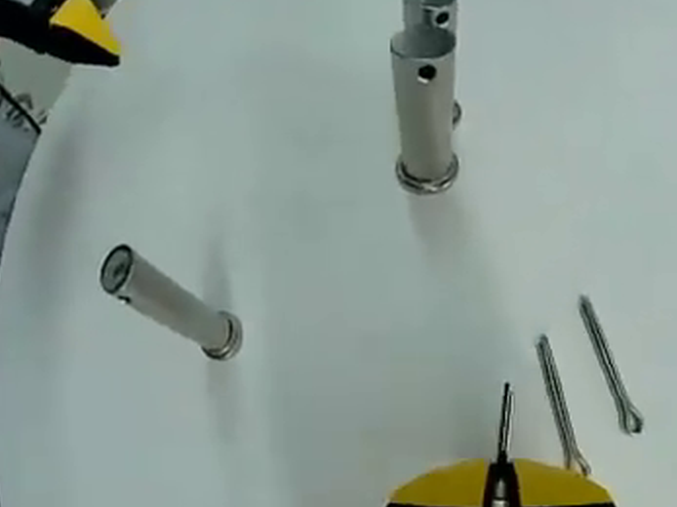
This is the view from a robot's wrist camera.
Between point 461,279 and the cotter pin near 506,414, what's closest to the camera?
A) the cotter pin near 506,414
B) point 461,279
A
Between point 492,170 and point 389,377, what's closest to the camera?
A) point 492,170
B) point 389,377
B
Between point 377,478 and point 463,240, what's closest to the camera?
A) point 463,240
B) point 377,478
B
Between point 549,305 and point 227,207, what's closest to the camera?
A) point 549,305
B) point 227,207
A
